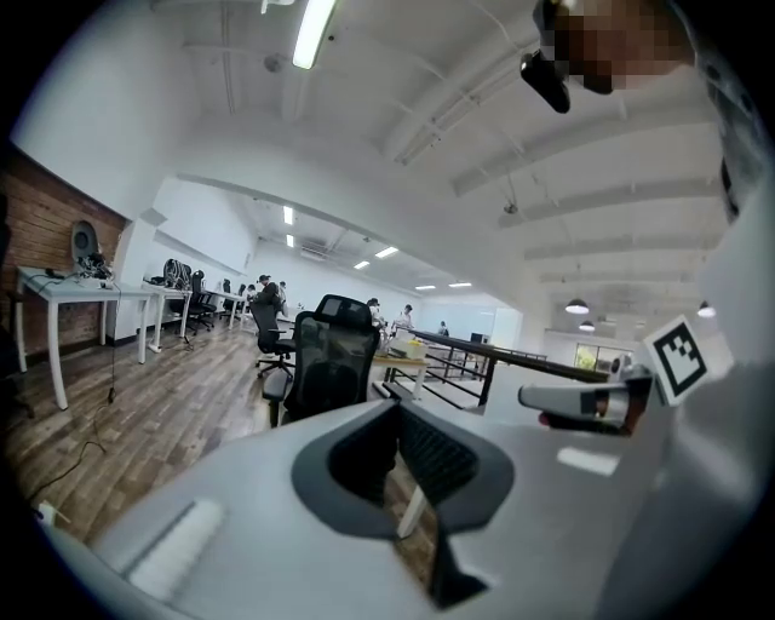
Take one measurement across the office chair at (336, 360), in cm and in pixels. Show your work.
True span: about 45.5 cm
Edge pixels: (295, 355), (371, 365)
Span in pixels = sqrt((371 - 295)^2 + (365 - 355)^2) = 77 px
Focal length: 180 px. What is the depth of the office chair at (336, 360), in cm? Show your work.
Distance from the camera = focal length * true span / span in pixels = 180 * 45.5 / 77 = 106.4 cm
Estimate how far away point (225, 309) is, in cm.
417.0
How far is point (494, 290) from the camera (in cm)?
379.1
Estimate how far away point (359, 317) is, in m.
1.12
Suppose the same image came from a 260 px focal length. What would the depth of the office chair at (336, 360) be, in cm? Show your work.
Distance from the camera = focal length * true span / span in pixels = 260 * 45.5 / 77 = 153.6 cm
